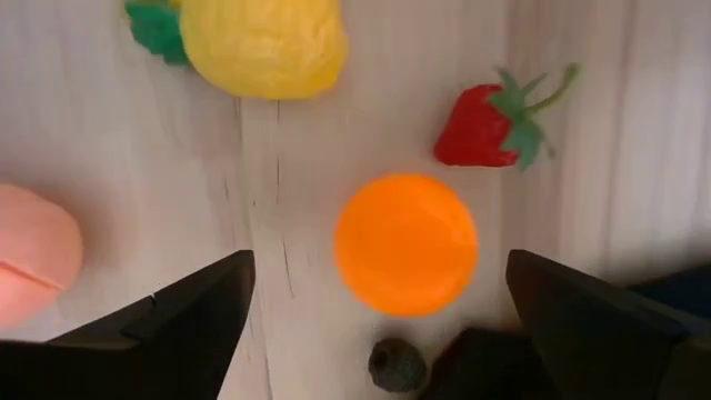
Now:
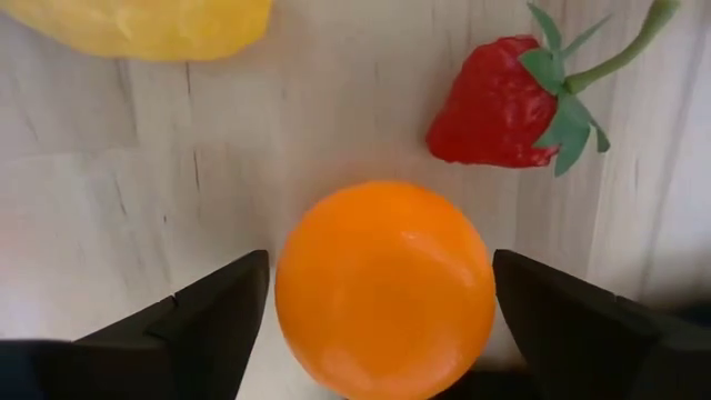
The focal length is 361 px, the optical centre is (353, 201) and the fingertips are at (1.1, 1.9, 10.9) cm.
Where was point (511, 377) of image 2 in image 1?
[508, 338]
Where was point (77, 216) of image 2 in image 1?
[196, 200]
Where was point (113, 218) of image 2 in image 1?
[220, 202]
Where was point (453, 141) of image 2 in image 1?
[452, 151]
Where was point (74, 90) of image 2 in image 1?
[206, 117]
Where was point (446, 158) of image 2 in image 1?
[447, 162]
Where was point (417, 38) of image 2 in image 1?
[425, 86]
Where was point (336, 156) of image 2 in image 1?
[373, 162]
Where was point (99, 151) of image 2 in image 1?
[216, 157]
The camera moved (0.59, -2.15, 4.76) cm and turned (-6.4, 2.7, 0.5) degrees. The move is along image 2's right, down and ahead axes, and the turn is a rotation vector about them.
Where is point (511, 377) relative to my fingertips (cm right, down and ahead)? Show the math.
In image 1: (508, 338)
Lens distortion: small
With the camera's turn undone = (508, 338) rotated by (6.4, -2.7, -0.5) degrees = (484, 290)
Parallax in y = 290 − 377 = -87 px
Pixels from centre = 290 − 201 = 89 px
Depth = (focal length × move down − pixels from centre × move ahead) ÷ parallax = (361 × (-2.15) − 89 × 4.76) ÷ (-87) = (-776.15 − 423.64) ÷ (-87) = -1199.79 ÷ (-87) = 13.8 cm
Right of the camera = (x − centre x) × depth ÷ focal length = (511 − 353) × 13.8 ÷ 361 = 6.0 cm
Down from the camera = (y − centre y) × depth ÷ focal length = (377 − 201) × 13.8 ÷ 361 = 6.7 cm
Offset = (right, down, depth) − fingertips = (6.0, 6.7, 13.8) − (1.1, 1.9, 10.9) = (4.9, 4.8, 2.9) cm
If I closed now, would that point be between the fingertips? no
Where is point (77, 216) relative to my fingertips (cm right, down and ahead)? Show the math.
In image 1: (196, 200)
Lens distortion: small
With the camera's turn undone = (196, 200) rotated by (6.4, -2.7, -0.5) degrees = (174, 161)
Parallax in x = 174 − 77 = 97 px
Pixels from centre = 174 − 353 = -179 px
Depth = (focal length × move right − pixels from centre × move ahead) ÷ parallax = (361 × 0.59 − (-179) × 4.76) ÷ 97 = (212.99 − (-852.04)) ÷ 97 = 1065.03 ÷ 97 = 11.0 cm
Right of the camera = (x − centre x) × depth ÷ focal length = (77 − 353) × 11.0 ÷ 361 = -8.4 cm
Down from the camera = (y − centre y) × depth ÷ focal length = (216 − 201) × 11.0 ÷ 361 = 0.5 cm
Offset = (right, down, depth) − fingertips = (-8.4, 0.5, 11.0) − (1.1, 1.9, 10.9) = (-9.5, -1.4, 0.1) cm
If I closed now, would that point be between the fingertips? no
